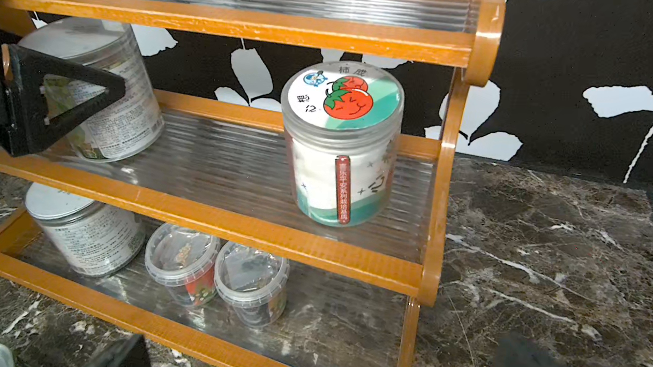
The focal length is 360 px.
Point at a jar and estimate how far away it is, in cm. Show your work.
Pixel: (340, 99)
Edges: (287, 148), (397, 139)
Apparent size = √((397 - 287)² + (148 - 139)²) = 110 px
True size ≈ 7.3 cm
Distance = focal length · true size / apparent size = 360 · 7.3 / 110 = 23.9 cm
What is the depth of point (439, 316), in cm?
37.5
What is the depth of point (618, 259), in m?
0.41
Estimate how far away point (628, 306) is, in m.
0.38
